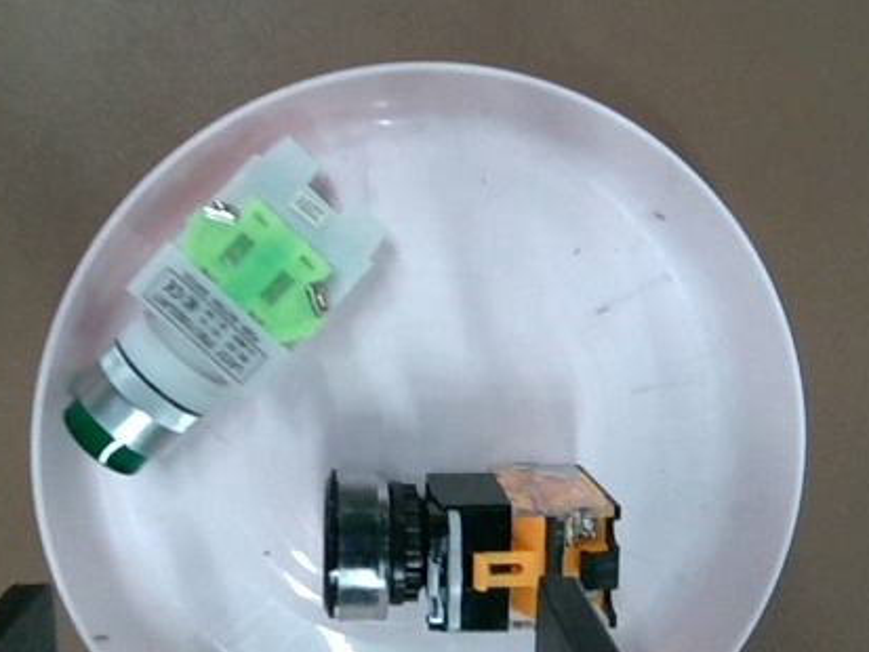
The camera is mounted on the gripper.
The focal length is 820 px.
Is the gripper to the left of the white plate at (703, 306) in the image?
yes
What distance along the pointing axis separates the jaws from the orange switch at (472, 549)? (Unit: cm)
1.6
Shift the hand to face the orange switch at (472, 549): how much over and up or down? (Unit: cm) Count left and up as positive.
(-3.7, +0.4)
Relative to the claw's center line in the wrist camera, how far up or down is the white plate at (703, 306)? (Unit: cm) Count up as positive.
+5.5
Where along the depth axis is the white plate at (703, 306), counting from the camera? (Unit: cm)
20.6
